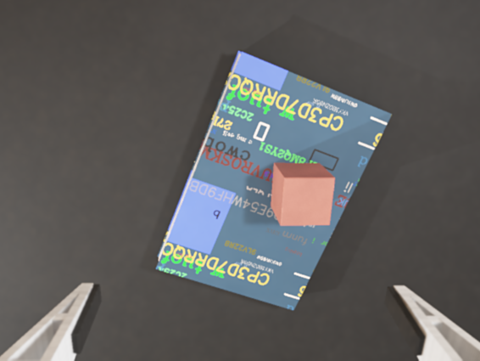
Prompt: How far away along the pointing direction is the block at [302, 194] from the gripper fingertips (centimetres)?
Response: 24.6 cm forward.

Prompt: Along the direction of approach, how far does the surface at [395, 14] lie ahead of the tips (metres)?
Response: Still 0.338 m.

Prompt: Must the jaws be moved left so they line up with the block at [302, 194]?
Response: no

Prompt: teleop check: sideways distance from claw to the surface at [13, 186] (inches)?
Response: Looks like 8.9 in left.

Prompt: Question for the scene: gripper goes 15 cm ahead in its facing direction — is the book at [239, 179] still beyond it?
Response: yes

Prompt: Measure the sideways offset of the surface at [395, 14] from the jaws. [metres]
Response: Close to 0.176 m right.

